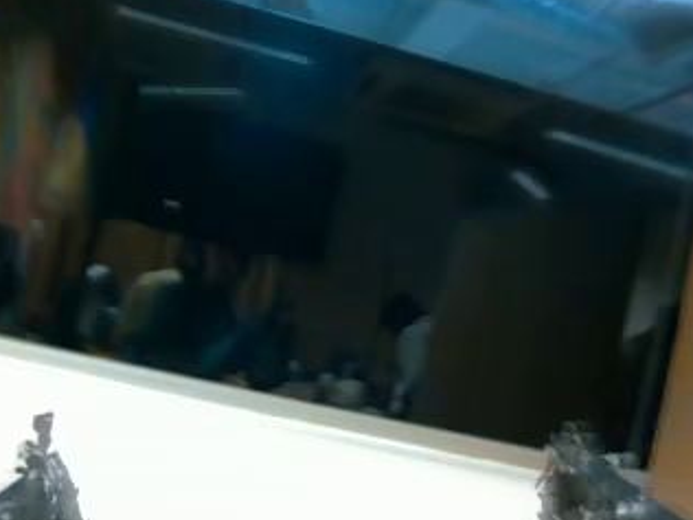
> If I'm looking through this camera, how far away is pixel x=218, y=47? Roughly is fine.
Looks like 0.87 m.
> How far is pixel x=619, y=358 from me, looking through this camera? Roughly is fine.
Looks like 0.93 m.
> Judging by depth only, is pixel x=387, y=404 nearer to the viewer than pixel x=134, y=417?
no
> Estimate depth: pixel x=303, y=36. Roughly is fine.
I'd say 0.88 m.
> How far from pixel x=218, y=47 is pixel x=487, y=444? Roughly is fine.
Estimated: 0.57 m.
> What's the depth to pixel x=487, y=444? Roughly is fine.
Its depth is about 0.84 m.
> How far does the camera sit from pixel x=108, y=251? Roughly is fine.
The depth is 0.83 m.
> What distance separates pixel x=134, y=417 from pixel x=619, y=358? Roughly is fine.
Around 0.60 m.
